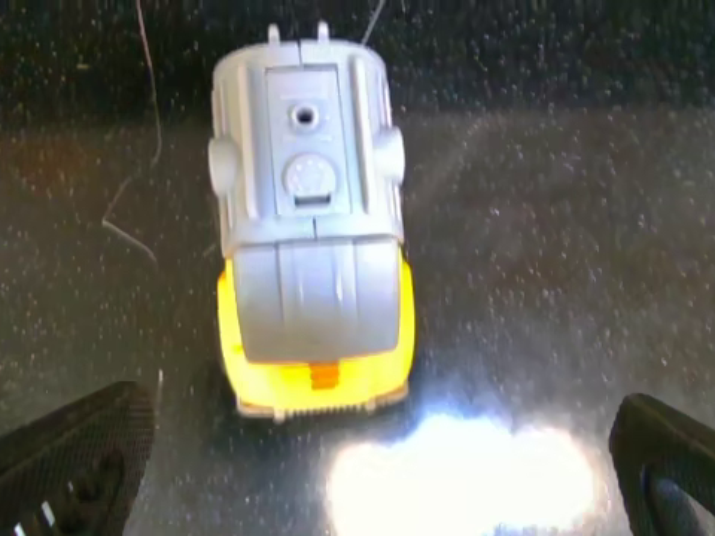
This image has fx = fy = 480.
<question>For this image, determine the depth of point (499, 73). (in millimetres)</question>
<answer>198 mm.</answer>
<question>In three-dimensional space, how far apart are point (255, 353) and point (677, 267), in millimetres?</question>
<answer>179 mm.</answer>
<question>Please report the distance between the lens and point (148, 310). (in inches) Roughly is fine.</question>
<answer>7 in.</answer>
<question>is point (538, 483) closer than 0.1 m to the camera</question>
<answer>No.</answer>
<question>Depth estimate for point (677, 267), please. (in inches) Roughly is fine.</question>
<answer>8 in.</answer>
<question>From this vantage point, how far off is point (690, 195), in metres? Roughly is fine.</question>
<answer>0.20 m.</answer>
